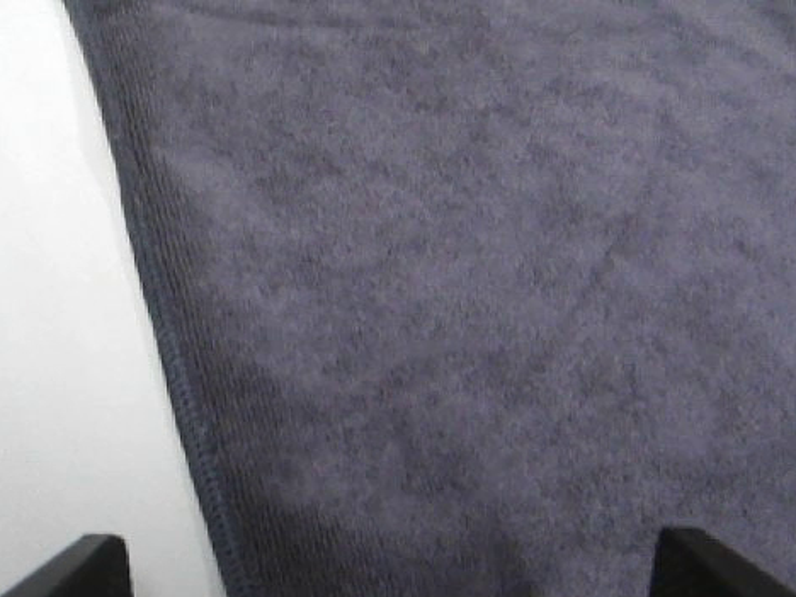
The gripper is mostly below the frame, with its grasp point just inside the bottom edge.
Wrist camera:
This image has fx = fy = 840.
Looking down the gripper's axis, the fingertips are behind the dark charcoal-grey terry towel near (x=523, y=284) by 11.9 centimetres.
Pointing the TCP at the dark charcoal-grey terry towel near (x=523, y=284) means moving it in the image up.
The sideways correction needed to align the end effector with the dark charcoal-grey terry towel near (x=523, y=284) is 3.8 centimetres to the right.
